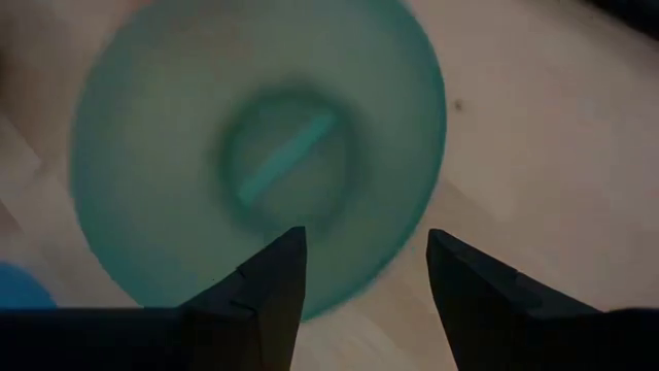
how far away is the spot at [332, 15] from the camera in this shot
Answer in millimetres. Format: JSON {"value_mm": 222}
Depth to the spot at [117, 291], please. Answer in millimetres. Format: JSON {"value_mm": 222}
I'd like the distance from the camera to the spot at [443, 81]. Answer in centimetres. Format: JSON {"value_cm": 20.1}
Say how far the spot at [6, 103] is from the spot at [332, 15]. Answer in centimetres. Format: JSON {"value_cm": 27.0}
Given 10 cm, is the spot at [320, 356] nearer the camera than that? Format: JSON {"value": false}
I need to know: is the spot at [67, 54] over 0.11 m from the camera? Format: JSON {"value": true}
